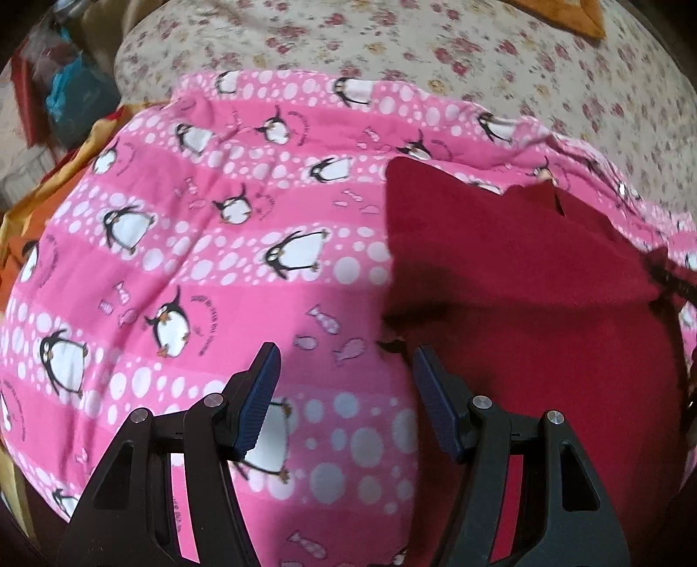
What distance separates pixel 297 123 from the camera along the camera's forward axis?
11.68 inches

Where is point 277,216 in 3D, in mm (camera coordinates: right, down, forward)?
(-65, -68, 248)

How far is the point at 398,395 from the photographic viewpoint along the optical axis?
14.0 cm

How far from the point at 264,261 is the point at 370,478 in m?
0.172

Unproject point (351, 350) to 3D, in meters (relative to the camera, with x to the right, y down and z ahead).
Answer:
(0.004, 0.037, 0.158)

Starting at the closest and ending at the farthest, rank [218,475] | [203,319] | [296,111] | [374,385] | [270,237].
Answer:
[218,475] < [374,385] < [203,319] < [270,237] < [296,111]

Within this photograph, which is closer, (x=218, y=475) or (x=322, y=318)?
(x=218, y=475)

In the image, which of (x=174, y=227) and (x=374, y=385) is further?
(x=174, y=227)

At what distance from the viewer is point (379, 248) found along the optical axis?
8.15 inches

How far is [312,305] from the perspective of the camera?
0.176 meters

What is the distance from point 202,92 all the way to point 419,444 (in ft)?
1.562

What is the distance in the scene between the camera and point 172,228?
0.718 ft

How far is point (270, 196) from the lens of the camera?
273 mm

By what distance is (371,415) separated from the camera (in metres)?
0.134

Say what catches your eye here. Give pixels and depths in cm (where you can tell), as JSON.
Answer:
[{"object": "dark red garment", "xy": [522, 279]}, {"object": "pink penguin-print blanket", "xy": [209, 227], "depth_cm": 24.1}]

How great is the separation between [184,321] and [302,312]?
0.098m

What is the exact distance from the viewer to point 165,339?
6.79 inches

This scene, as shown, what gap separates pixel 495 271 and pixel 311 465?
0.162m
